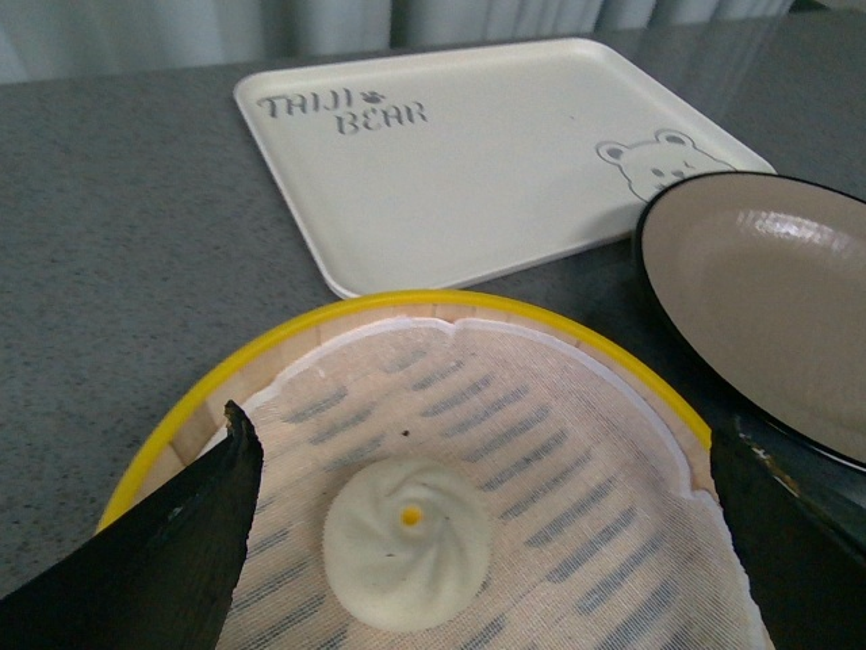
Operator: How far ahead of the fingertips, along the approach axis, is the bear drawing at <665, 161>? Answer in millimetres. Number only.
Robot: 378
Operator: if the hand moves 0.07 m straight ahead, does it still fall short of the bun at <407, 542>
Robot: no
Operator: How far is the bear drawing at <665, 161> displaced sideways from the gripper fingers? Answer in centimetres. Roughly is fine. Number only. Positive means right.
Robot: +18
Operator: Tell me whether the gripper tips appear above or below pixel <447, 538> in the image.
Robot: above
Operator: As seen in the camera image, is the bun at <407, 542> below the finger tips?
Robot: yes
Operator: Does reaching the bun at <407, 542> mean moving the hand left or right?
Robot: left
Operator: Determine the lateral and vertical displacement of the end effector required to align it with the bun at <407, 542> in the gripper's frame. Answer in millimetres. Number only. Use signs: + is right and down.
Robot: [-17, +75]
